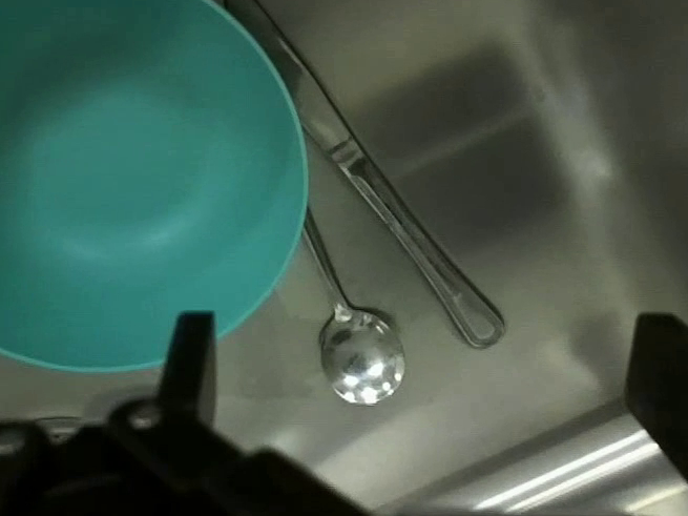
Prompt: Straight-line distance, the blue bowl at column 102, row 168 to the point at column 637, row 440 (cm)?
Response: 30.8 centimeters

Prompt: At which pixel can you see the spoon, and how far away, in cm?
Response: column 363, row 360, 39.3 centimeters

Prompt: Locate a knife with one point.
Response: column 408, row 232

